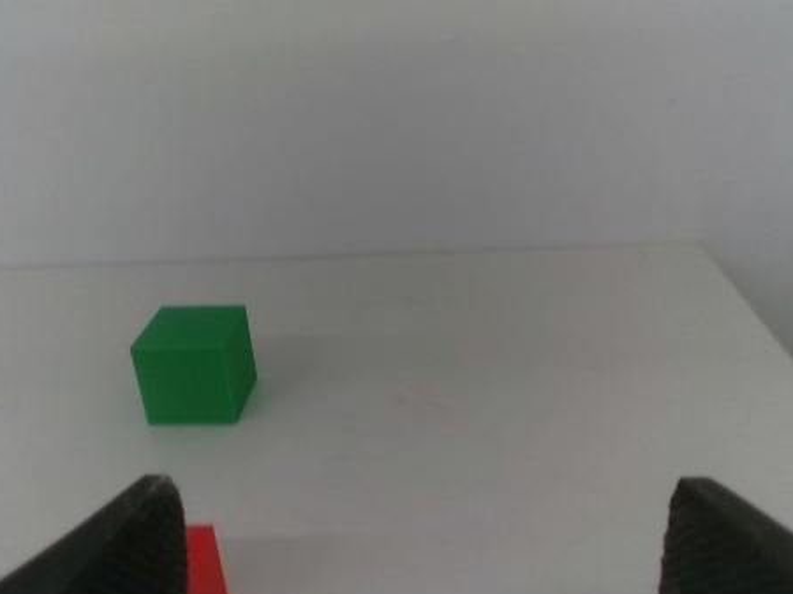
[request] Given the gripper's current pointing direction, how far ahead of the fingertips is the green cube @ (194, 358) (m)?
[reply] ~0.291 m.
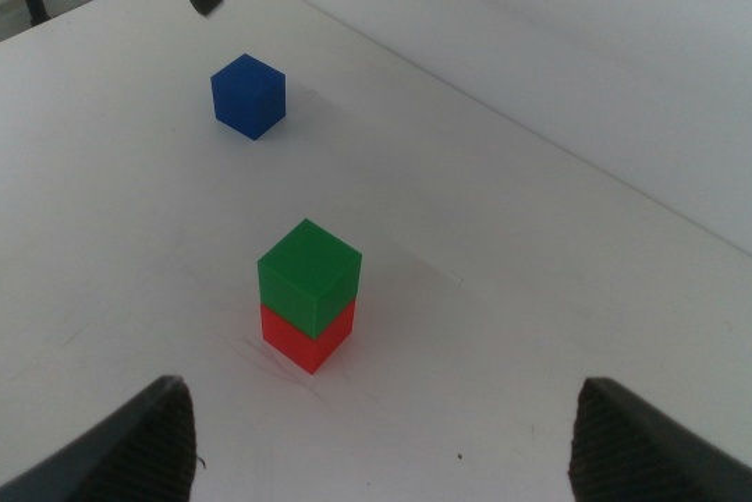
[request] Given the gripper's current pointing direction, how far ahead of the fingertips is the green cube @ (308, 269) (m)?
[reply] ~0.274 m.
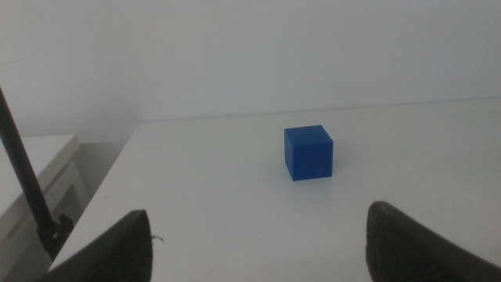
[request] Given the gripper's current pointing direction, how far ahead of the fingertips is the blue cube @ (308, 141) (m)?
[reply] ~0.295 m.
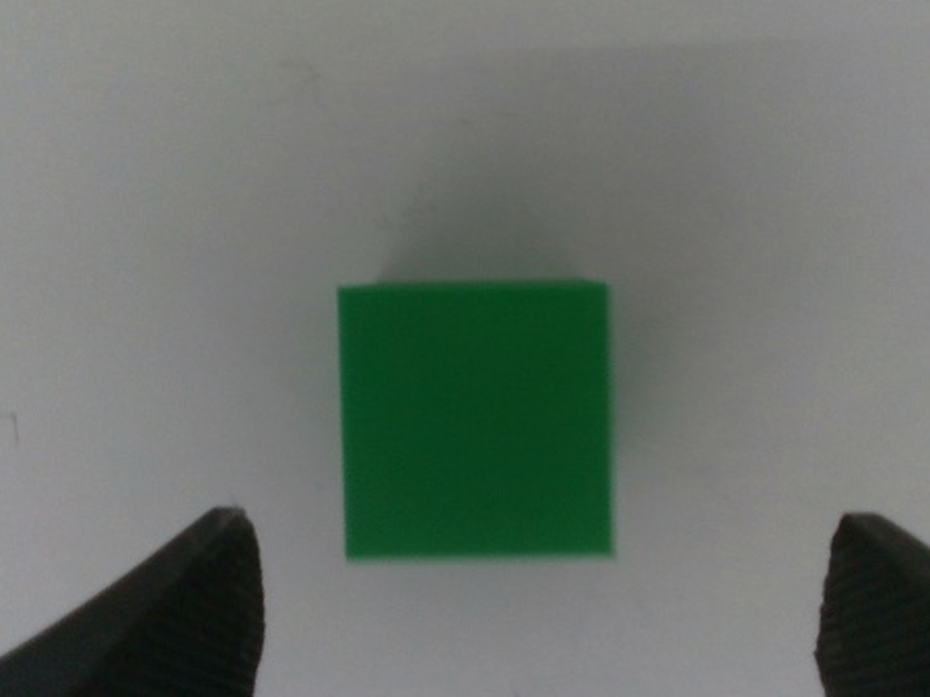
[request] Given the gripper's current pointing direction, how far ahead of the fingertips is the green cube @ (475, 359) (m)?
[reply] ~0.061 m.
